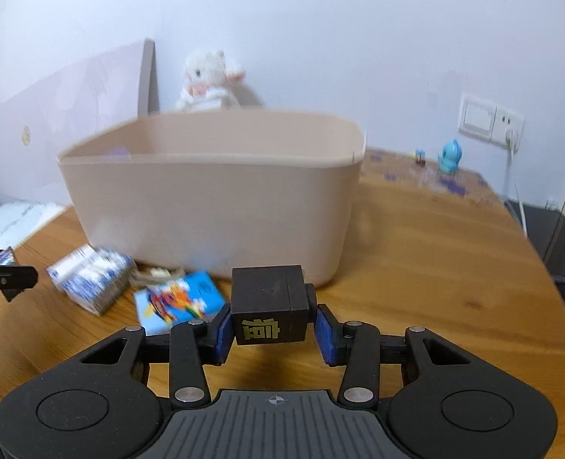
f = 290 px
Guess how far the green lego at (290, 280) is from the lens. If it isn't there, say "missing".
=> missing
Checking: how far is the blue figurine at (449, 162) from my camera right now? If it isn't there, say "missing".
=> ~0.523 metres
